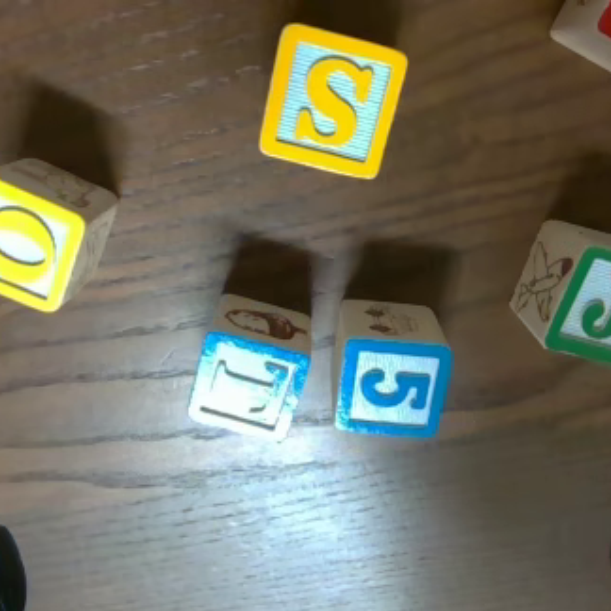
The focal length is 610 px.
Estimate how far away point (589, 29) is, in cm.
14.0
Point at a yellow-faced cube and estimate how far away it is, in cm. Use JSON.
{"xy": [42, 214], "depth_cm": 15.5}
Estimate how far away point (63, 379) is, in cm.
20.8
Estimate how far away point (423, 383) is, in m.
0.172
